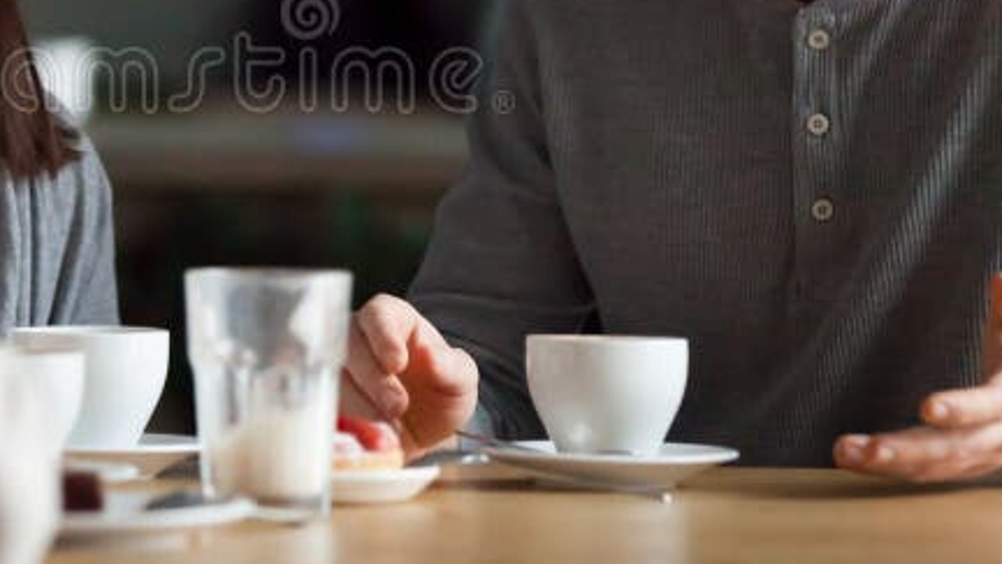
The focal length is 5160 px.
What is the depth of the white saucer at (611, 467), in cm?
287.1
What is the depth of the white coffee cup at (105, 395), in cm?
295.2
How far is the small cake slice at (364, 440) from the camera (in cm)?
283.8
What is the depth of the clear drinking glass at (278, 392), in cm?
269.2
